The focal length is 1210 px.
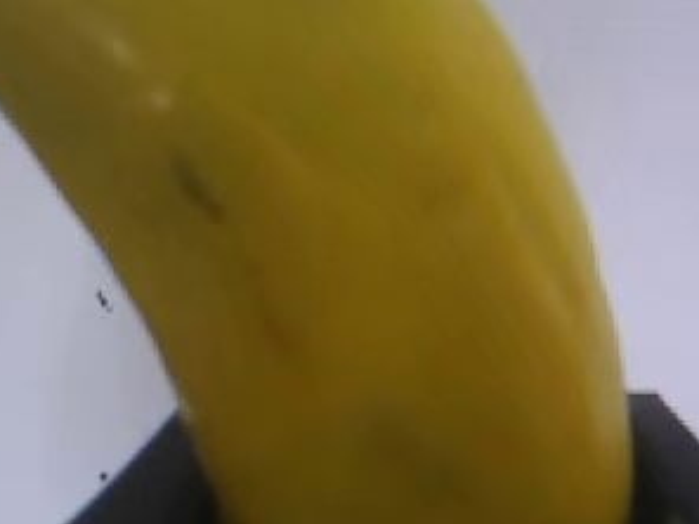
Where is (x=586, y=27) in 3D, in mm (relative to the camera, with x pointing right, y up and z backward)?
(47, 47, -236)

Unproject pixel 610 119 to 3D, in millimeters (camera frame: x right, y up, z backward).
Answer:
(53, 29, -242)

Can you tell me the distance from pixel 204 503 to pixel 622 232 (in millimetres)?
168

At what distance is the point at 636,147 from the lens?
24.4 cm

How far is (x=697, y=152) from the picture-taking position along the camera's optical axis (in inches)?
9.60

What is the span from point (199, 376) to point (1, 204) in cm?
16.9

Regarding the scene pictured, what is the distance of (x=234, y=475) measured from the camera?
0.093 meters

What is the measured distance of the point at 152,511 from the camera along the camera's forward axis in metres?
0.094

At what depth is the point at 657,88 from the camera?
0.240 m

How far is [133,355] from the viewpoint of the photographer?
0.258 meters

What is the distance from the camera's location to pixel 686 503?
95 mm

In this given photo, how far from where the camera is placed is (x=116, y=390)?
10.22 inches
